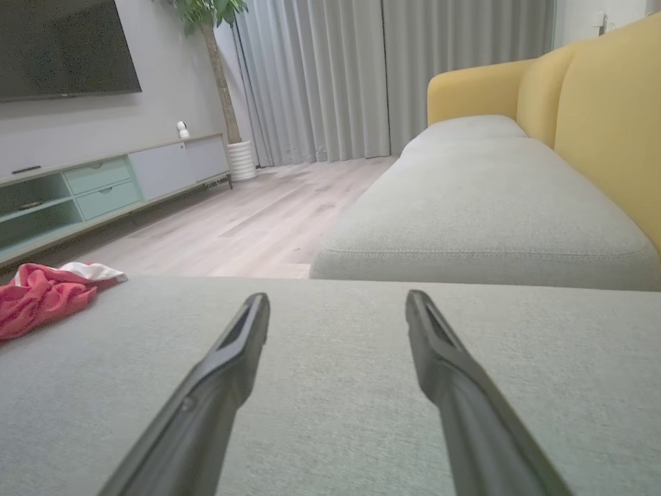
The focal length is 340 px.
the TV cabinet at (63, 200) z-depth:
1.88 m
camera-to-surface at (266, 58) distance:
3.76 m
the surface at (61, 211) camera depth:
1.96 m
